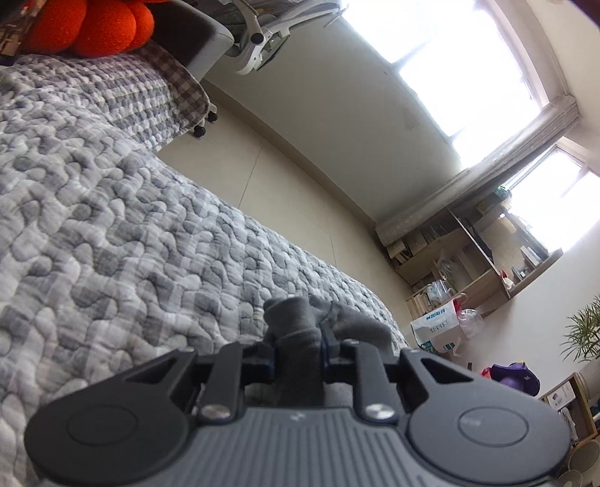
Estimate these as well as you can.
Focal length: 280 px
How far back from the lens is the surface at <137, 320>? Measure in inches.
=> about 5.4 inches
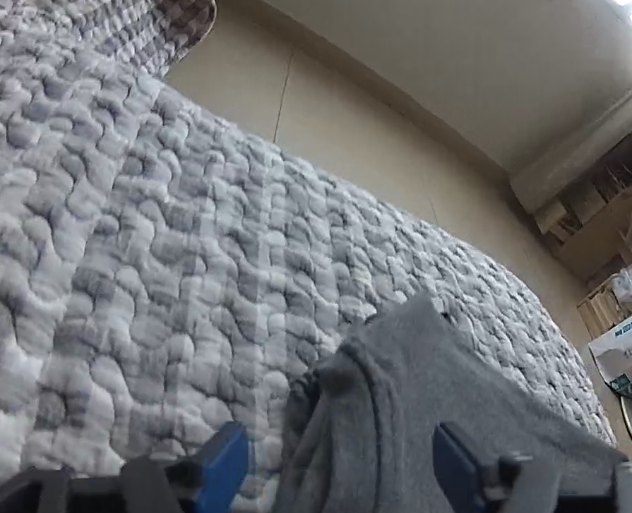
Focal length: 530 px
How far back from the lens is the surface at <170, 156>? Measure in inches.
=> about 11.8 inches
